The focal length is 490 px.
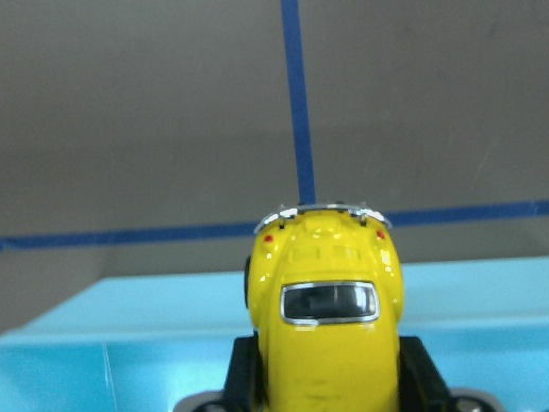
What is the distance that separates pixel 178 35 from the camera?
293 millimetres

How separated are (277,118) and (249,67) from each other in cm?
3.5

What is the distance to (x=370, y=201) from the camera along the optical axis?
0.302 m

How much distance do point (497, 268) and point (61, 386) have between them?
0.875 ft

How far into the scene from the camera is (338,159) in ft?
0.980

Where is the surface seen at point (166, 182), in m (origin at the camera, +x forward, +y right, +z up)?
(0.315, -0.068, 0.015)

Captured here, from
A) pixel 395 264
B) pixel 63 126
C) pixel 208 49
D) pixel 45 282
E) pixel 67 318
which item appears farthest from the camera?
pixel 45 282

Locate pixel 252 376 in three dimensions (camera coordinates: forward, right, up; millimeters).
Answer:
(136, -6, -46)

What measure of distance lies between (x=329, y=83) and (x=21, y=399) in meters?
0.244

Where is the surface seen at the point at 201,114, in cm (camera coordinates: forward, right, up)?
(30.2, -4.5, 5.6)

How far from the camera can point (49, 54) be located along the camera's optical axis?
0.305 m

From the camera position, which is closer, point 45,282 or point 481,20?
point 481,20

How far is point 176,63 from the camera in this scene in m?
0.297

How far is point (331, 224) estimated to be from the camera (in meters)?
0.150

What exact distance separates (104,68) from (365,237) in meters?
0.224

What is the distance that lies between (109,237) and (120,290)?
40 mm

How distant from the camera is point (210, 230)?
12.55 inches

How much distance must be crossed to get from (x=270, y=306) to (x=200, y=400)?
1.28 inches

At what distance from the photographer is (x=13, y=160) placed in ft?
1.061

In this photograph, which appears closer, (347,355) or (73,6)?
(347,355)

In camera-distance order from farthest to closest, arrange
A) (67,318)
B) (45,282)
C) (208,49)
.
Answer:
(45,282) > (208,49) > (67,318)

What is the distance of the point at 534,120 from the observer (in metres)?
0.280

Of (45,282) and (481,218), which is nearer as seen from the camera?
(481,218)
